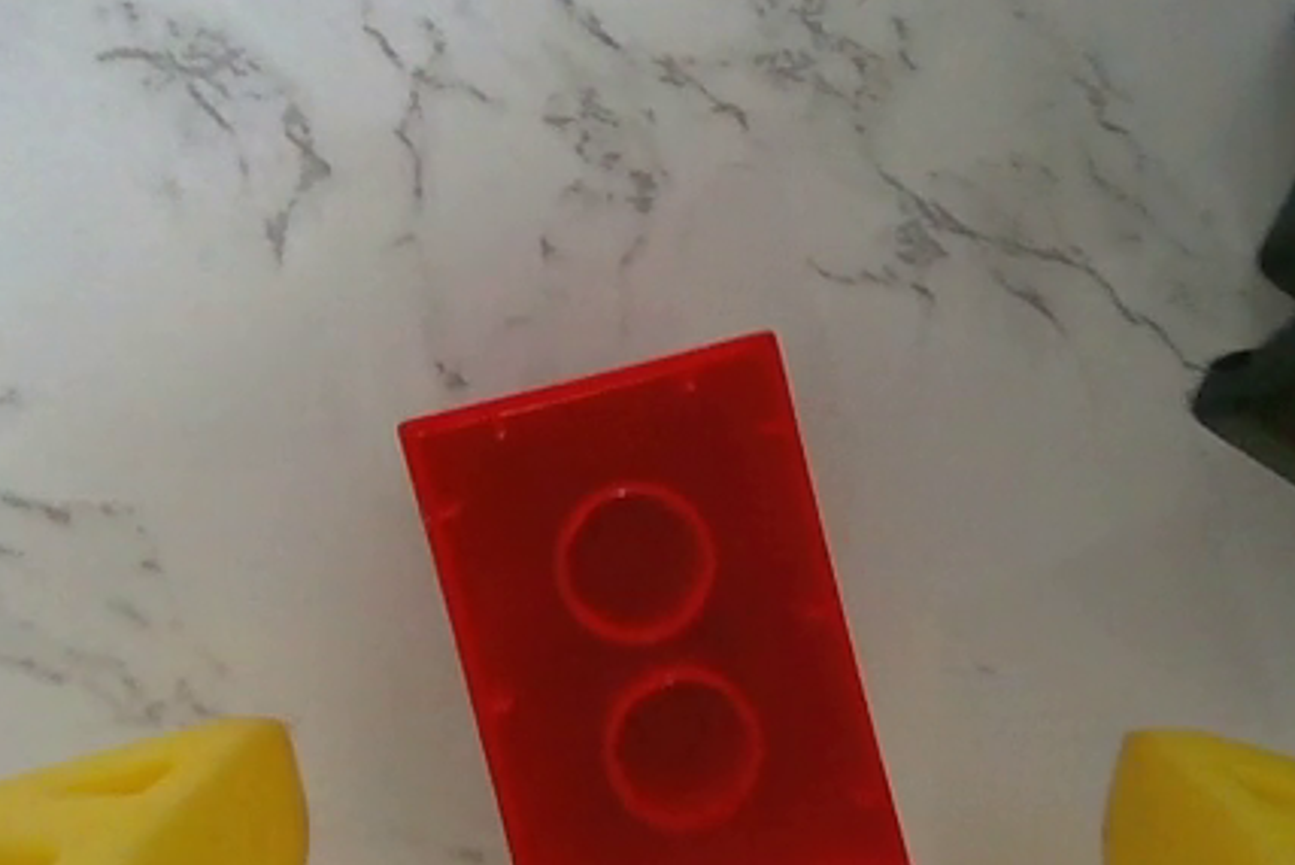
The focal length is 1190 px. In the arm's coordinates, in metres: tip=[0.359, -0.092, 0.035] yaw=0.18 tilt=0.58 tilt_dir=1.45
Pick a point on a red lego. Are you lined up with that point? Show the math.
Red lego: at (632, 566)
Where the gripper would land: (699, 779)
Error right in the picture ≈ -0.005 m
Error up in the picture ≈ 0.017 m
Picture right, in the arm's axes = (cos(yaw), sin(yaw)) = (cos(0.18), sin(0.18)) = (0.984, 0.179)
Picture up, in the arm's axes = (-sin(yaw), cos(yaw)) = (-0.179, 0.984)
Move = error right · picture right + error up · picture up = -0.005 · (0.984, 0.179) + 0.017 · (-0.179, 0.984) = (-0.008, 0.016) m
Target = tip + move = (0.359, -0.092) + (-0.008, 0.016) = (0.351, -0.076) m
Length of the move = √((-0.008)² + 0.016²) = 0.018 m
Lined up (within 0.02 m)? 0.018 < 0.02, so yes
